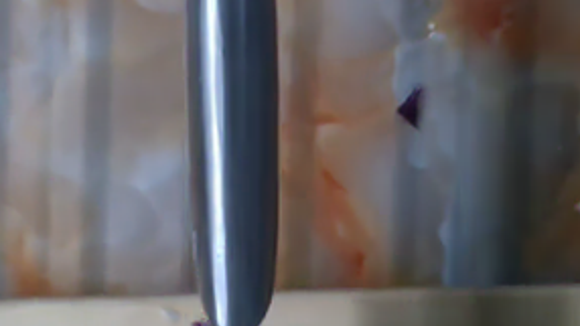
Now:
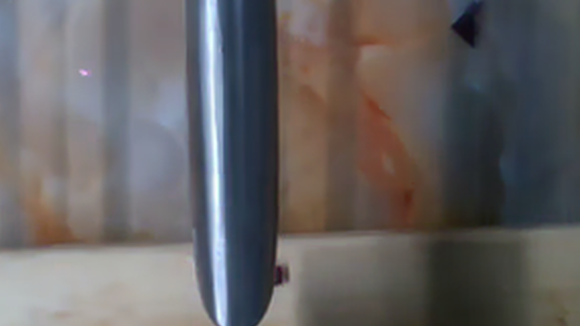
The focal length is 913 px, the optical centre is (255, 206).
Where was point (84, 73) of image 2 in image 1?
[67, 140]
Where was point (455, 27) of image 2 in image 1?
[400, 110]
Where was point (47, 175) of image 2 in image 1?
[30, 233]
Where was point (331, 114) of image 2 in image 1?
[291, 183]
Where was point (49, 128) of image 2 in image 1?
[33, 190]
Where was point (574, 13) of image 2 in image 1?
[504, 101]
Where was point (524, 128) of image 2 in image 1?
[461, 200]
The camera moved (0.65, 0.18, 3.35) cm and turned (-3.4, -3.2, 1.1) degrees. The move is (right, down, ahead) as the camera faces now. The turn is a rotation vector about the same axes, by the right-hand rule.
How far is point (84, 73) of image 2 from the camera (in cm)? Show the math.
Same point in image 1: (67, 140)
Lens distortion: small
Corrected for the turn = (67, 140) rotated by (3.4, 3.2, -1.1) degrees = (117, 89)
Parallax in x = 117 − 84 = 33 px
Pixels from centre = 117 − 255 = -138 px
Depth = (focal length × move right − pixels from centre × move ahead) ÷ parallax = (913 × 0.65 − (-138) × 3.35) ÷ 33 = (593.45 − (-462.3)) ÷ 33 = 1055.75 ÷ 33 = 32.0 cm
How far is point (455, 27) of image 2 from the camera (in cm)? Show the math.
Same point in image 1: (400, 110)
Lens distortion: small
Corrected for the turn = (400, 110) rotated by (3.4, 3.2, -1.1) degrees = (452, 50)
Parallax in y = 50 − 27 = 23 px
Pixels from centre = 50 − 206 = -156 px
Depth = (focal length × move down − pixels from centre × move ahead) ÷ parallax = (913 × 0.18 − (-156) × 3.35) ÷ 23 = (164.34 − (-522.6)) ÷ 23 = 686.94 ÷ 23 = 29.9 cm
